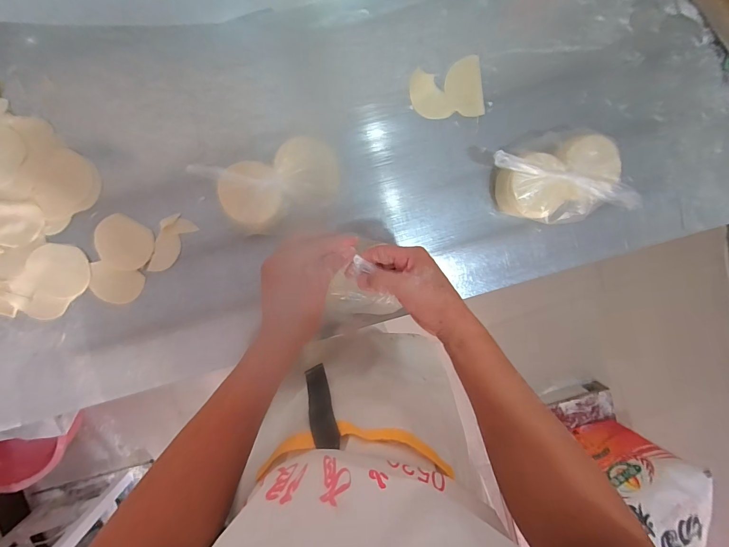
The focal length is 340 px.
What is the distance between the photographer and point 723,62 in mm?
547

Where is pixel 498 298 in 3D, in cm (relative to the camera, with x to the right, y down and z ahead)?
(64.9, 12.3, 166.3)

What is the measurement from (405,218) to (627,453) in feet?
4.742

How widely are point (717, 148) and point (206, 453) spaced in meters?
0.865

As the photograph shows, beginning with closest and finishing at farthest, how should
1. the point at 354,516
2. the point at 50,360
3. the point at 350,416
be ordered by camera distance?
the point at 354,516
the point at 350,416
the point at 50,360

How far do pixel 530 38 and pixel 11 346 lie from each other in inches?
36.55

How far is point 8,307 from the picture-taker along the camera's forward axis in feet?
1.720

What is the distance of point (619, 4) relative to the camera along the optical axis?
52.6 cm

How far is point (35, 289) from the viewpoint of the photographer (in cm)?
52.7

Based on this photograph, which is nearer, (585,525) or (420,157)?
(585,525)

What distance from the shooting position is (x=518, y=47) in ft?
1.692

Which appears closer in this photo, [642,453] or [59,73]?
[59,73]

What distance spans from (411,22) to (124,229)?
0.535m

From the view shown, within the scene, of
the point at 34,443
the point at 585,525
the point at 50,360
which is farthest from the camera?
the point at 34,443

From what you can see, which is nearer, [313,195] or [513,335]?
[313,195]

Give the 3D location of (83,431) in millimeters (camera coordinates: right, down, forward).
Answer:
(-1153, 648, 1410)

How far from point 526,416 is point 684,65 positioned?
60.8 centimetres

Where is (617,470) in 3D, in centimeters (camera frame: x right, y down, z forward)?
(93.6, 72.7, 126.9)

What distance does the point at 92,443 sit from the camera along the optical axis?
144.0 cm

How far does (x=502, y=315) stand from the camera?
167.1 centimetres

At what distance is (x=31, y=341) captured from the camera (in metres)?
0.534

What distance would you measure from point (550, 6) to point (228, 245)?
0.607 meters

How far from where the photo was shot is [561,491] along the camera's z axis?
308 millimetres
